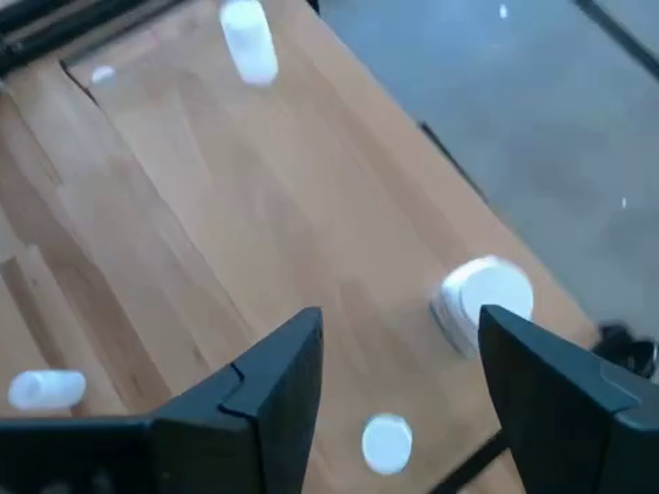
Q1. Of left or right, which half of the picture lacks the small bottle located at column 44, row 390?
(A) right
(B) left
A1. A

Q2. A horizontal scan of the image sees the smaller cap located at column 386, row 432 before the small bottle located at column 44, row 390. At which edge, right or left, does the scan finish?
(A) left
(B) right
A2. A

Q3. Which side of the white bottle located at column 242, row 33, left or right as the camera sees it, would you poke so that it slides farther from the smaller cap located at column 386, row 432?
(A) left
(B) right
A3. B

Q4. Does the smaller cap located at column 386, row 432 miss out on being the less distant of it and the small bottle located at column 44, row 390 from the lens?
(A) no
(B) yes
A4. A

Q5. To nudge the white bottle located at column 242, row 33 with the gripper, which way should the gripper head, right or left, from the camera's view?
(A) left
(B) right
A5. A

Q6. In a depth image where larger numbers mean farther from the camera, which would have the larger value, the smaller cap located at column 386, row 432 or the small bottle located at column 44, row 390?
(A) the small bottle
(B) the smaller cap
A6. A

